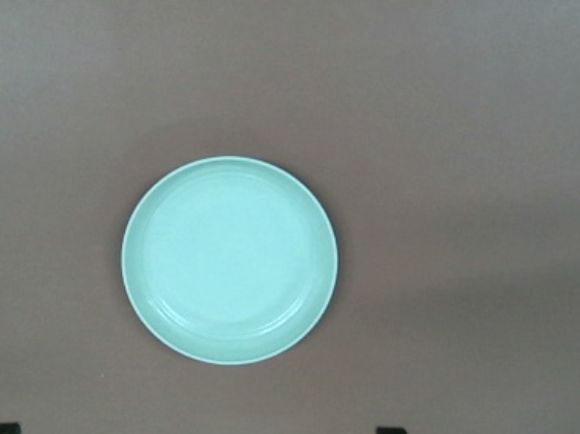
Determine the physical width of the blue plate. Report lengths in meters. A rough figure will do. Leave out the unit.
Answer:
0.20
Estimate depth: the blue plate. Report lengths in meters. A rough figure will do. Leave out the unit.
Answer:
0.57
